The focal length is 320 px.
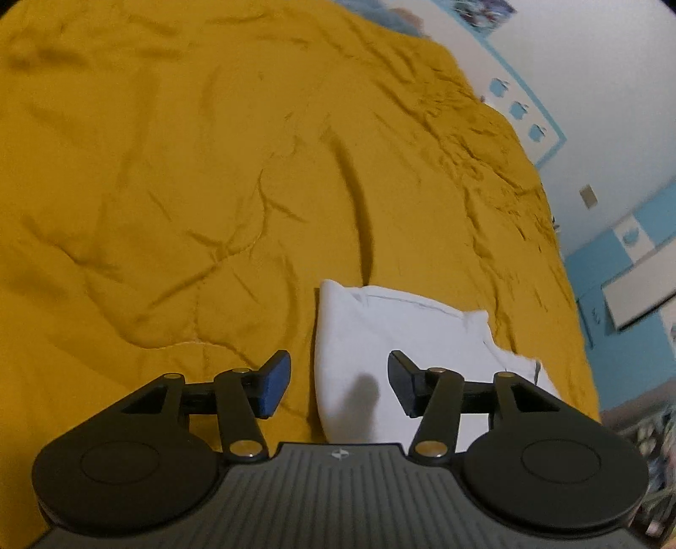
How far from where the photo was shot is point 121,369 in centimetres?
10.8

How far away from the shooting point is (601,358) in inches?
47.77

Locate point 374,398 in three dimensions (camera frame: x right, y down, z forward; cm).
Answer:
(2.1, 6.9, 17.8)

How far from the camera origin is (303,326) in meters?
0.189

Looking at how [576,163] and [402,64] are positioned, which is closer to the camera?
[402,64]

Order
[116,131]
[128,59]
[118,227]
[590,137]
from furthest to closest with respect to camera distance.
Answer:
[590,137] → [128,59] → [116,131] → [118,227]

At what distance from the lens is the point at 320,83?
43.3 cm

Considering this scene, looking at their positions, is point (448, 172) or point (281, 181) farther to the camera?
point (448, 172)

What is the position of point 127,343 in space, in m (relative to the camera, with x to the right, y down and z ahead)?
(-0.097, 0.028, 0.117)

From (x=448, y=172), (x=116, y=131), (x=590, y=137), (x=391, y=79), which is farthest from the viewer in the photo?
(x=590, y=137)

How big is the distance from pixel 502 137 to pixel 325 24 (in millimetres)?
835

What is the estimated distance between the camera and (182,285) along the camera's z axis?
0.494 ft

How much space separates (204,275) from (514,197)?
1.059 m

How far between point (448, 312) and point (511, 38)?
5.538 feet

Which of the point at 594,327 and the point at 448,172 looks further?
the point at 594,327

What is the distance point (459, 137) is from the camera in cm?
90.5

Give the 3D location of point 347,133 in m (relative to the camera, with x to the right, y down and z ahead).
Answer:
(0.010, -0.193, 0.373)

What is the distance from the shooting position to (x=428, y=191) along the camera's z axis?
1.455 feet

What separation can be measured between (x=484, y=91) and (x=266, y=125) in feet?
5.092

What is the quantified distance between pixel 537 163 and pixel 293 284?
72.22 inches

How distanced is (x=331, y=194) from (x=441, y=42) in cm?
152.1

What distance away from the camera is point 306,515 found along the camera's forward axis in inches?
1.70

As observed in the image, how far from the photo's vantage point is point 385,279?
26.0 cm
